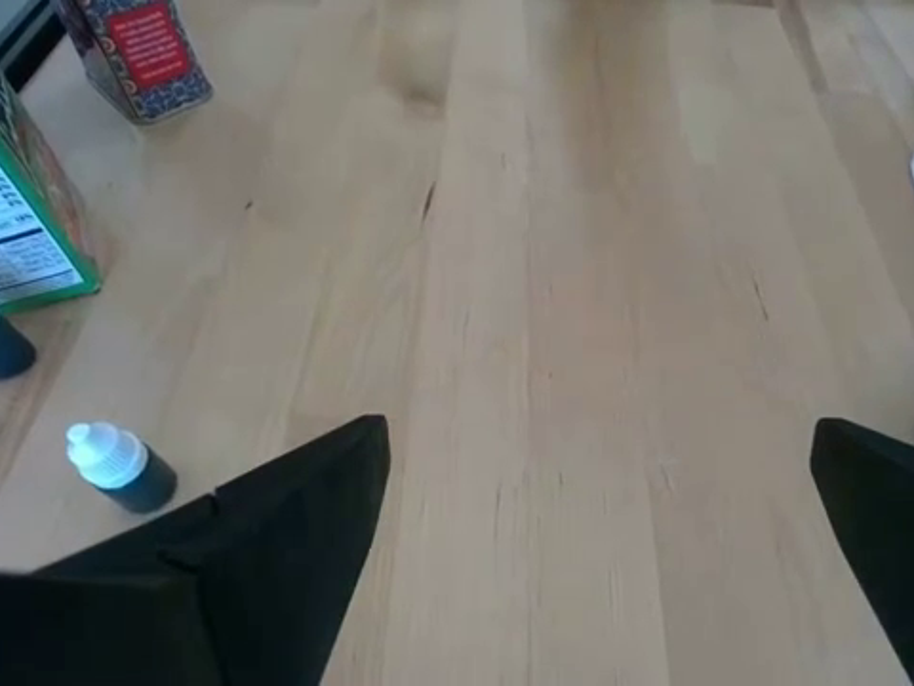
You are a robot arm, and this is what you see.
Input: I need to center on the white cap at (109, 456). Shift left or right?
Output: left
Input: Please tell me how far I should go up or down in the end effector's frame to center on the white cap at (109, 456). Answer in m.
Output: down 0.046
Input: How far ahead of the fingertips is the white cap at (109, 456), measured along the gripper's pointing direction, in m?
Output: 0.071
